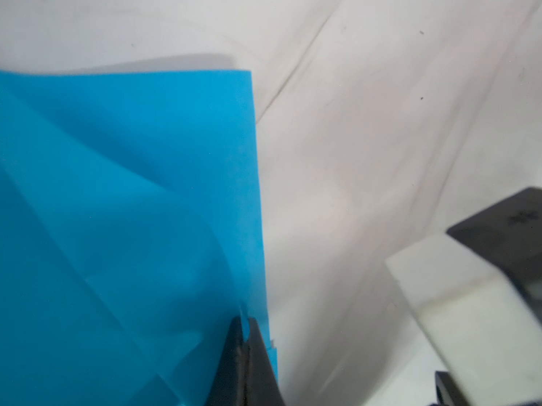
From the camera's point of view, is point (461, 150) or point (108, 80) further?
point (461, 150)

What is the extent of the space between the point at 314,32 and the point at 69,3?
8.3 cm

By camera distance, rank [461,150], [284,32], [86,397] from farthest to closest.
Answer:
[461,150], [284,32], [86,397]

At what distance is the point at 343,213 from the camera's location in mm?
122

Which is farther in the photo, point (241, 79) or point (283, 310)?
point (283, 310)

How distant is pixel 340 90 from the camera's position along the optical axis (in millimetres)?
111

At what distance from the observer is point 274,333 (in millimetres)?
110

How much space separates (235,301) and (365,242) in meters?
0.075

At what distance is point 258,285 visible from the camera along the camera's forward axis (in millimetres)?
101

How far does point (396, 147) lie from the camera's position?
138 mm

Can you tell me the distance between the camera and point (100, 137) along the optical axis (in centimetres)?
6.3

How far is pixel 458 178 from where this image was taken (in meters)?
0.179

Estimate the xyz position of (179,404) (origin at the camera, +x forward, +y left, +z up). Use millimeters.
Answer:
(89, 34, -70)

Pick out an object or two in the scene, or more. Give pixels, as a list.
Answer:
- paper [68,208]

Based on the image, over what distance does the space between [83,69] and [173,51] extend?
0.026 metres

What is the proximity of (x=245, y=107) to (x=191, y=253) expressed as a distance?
0.052 m

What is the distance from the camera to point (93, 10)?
5.9cm

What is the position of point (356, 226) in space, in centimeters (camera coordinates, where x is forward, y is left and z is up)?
(12.8, -4.2, -1.1)
